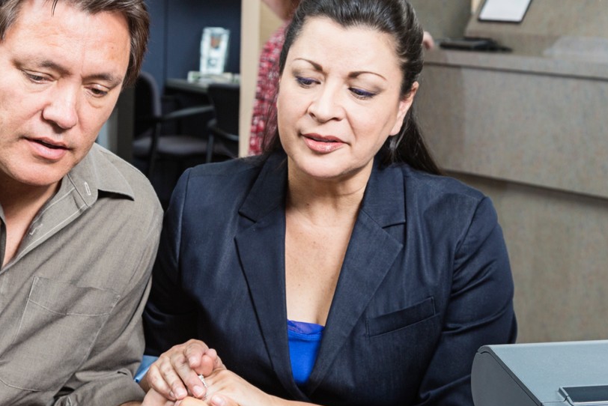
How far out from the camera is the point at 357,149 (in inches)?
72.7

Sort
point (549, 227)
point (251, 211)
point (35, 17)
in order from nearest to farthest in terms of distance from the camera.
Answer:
point (35, 17), point (251, 211), point (549, 227)

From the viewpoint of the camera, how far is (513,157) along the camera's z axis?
3.81 m

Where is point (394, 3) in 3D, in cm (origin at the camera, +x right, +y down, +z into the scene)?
(13, -30, 190)

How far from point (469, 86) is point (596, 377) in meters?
2.69

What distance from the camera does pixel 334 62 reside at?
1.87 meters

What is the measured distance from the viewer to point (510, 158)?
12.6 feet

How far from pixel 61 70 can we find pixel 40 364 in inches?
15.6

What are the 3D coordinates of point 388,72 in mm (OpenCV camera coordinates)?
(125, -194, 1888)

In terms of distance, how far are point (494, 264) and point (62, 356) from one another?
62cm

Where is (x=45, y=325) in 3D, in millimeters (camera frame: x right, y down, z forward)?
(-348, 165, 1661)

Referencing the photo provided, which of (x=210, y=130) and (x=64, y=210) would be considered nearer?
(x=64, y=210)

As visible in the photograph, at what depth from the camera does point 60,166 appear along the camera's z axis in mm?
1601

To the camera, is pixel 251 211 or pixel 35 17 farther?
pixel 251 211

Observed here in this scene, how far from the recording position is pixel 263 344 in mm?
1781

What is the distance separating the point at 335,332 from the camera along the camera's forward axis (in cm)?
176

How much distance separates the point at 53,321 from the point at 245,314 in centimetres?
29

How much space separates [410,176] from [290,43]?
0.91ft

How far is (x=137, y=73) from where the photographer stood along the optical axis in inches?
69.8

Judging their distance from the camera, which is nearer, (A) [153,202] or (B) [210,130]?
(A) [153,202]

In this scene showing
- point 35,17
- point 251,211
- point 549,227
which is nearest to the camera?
point 35,17

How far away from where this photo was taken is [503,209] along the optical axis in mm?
3942

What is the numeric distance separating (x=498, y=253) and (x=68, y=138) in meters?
0.65
